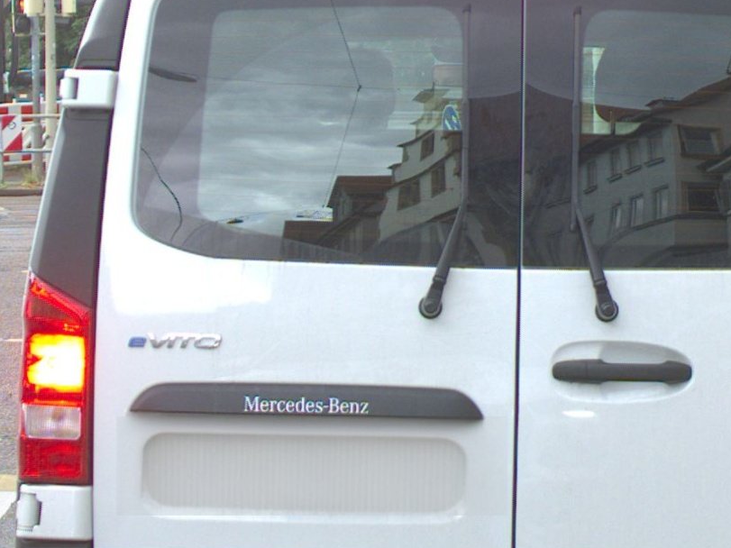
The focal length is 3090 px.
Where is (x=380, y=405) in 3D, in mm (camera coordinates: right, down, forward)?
(26, 217, 5147)

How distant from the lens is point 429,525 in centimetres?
514

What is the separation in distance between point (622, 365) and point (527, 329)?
0.17m

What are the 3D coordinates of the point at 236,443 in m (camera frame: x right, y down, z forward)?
(-0.21, 0.28, 5.16)

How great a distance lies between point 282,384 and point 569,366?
48cm

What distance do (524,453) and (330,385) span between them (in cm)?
34

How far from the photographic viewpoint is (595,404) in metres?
5.16

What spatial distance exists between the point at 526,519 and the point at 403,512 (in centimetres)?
21

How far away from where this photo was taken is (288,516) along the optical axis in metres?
5.20

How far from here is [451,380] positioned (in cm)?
517

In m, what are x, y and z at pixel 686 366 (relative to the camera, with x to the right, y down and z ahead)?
(0.54, 0.16, 5.19)

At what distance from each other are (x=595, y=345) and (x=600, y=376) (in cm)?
5

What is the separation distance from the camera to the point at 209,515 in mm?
5160

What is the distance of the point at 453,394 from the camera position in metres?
5.15

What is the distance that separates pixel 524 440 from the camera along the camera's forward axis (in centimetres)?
518

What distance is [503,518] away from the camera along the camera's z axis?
17.0ft

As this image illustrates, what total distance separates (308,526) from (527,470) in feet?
1.23

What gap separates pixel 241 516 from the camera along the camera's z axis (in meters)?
5.21
